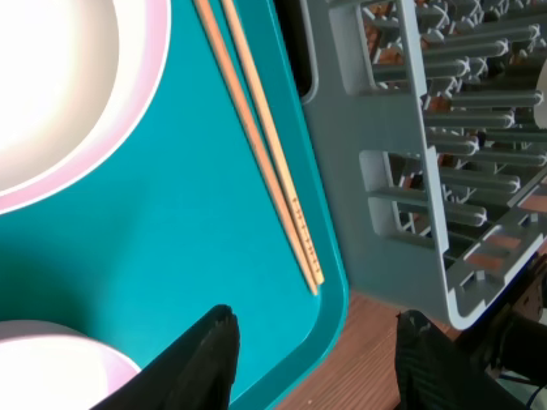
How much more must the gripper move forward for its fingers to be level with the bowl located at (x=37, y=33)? About 0.122 meters, forward only.
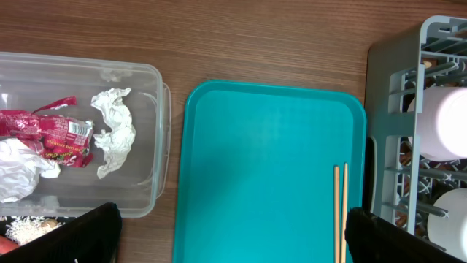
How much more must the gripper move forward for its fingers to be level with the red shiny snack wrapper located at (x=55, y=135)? About 0.240 meters, forward only.
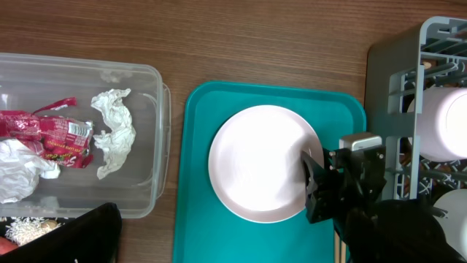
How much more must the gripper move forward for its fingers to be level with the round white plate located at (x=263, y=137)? About 0.279 meters, forward only.
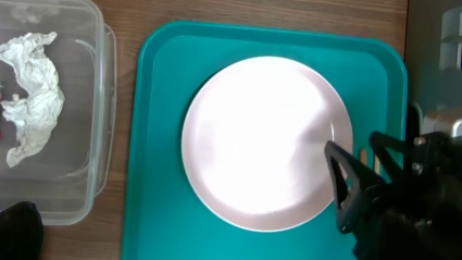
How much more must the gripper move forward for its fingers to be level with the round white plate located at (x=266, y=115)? About 0.274 meters, forward only.
